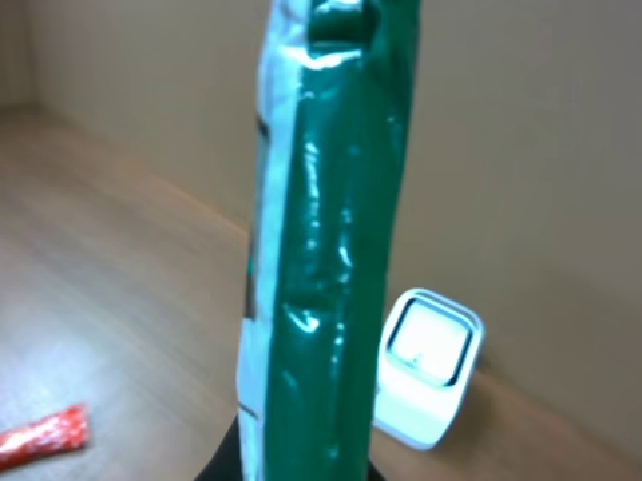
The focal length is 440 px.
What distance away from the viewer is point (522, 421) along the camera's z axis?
47.5cm

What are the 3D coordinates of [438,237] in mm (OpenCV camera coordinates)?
(127, -4, 482)

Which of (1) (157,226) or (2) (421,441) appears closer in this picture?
(2) (421,441)

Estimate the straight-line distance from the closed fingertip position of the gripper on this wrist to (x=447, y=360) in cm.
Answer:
35.5

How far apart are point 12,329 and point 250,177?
333 mm

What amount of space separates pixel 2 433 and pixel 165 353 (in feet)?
0.487

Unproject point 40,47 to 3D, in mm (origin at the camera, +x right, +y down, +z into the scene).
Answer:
(-504, -348, 739)

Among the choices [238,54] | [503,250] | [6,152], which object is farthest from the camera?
[6,152]

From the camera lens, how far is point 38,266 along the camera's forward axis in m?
0.485

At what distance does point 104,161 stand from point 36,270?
0.916 ft

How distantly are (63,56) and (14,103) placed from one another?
0.164 m

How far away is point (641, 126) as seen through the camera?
34.9 centimetres

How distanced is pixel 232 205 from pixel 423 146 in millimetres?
310

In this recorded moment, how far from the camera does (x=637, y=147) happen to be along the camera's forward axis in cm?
35.6

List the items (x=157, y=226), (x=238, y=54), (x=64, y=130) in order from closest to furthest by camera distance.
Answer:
(x=238, y=54)
(x=157, y=226)
(x=64, y=130)

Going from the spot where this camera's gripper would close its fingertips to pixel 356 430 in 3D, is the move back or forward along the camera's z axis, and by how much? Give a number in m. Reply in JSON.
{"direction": "back", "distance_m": 0.039}

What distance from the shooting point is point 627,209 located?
376 mm

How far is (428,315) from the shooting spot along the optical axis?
445mm

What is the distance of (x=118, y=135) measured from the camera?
0.725 m

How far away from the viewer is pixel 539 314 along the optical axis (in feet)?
1.492

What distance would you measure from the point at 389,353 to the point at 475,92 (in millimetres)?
254

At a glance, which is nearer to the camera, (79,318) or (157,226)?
(79,318)

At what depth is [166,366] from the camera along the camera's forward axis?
0.423 meters

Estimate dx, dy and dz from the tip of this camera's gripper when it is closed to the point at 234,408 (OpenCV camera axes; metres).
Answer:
(-0.075, 0.124, 0.311)

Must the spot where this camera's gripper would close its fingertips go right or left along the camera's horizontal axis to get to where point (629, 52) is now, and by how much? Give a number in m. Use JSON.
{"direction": "right", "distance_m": 0.235}

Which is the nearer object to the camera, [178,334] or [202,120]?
[178,334]

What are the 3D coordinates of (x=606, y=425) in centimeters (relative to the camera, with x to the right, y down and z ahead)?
(29.4, 19.1, 46.5)
